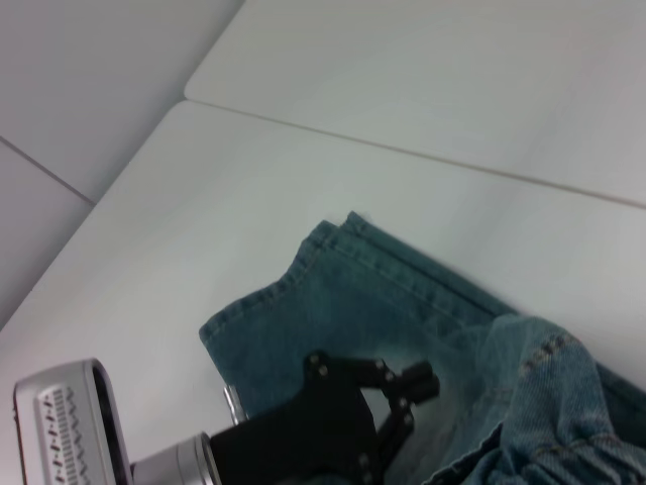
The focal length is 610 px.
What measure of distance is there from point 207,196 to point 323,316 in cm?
26.3

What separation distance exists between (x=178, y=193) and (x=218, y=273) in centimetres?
16.4

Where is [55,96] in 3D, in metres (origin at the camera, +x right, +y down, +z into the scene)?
(-0.344, -0.185, 0.772)

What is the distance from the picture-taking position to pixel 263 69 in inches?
31.47

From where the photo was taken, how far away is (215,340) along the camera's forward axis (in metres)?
0.588

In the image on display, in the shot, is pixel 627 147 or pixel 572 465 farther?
pixel 627 147

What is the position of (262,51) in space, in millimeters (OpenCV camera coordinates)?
(-90, -259, 823)

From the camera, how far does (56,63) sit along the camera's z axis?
759mm

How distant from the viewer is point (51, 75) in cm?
76.0

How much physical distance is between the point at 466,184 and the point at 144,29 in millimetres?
525

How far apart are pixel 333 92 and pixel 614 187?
34.0 centimetres

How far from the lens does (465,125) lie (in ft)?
1.866

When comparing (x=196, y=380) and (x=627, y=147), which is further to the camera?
(x=196, y=380)

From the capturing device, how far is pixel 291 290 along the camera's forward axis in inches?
22.63

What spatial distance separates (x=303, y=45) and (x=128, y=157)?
299mm

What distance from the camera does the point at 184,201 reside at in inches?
29.22

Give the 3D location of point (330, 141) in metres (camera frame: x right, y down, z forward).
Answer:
(0.001, -0.110, 0.657)

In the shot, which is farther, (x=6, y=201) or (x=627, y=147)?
(x=6, y=201)

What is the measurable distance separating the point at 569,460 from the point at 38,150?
715mm

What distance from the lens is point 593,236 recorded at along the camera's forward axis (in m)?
0.451

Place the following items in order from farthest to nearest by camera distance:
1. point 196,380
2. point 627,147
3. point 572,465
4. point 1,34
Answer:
point 1,34, point 196,380, point 627,147, point 572,465

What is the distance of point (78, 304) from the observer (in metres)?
0.745

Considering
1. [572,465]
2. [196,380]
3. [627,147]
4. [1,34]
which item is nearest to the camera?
[572,465]
